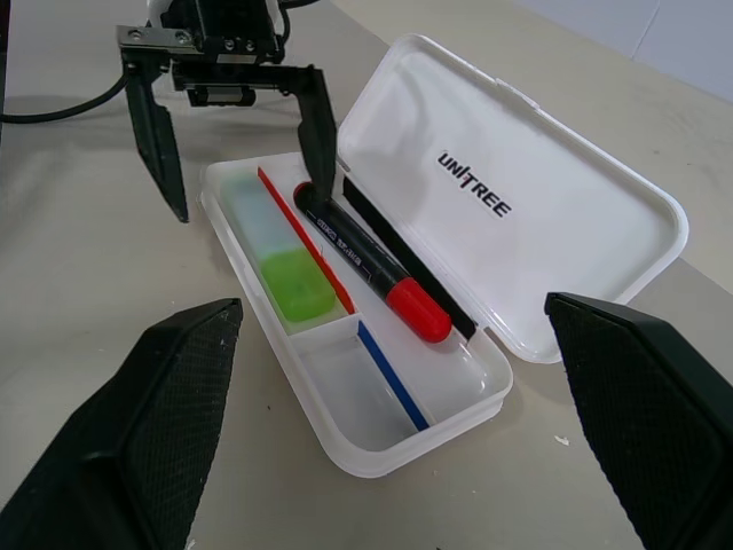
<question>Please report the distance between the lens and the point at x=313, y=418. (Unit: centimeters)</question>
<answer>17.8 centimeters.</answer>
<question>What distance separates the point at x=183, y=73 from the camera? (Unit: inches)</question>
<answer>9.0 inches.</answer>
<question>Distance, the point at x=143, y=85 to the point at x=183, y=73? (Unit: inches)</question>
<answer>1.1 inches.</answer>
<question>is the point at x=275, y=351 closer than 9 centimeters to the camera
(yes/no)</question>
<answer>No.</answer>
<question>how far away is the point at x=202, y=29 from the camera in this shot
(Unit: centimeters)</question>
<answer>20.9 centimeters.</answer>
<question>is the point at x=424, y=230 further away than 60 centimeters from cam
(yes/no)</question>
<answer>No.</answer>
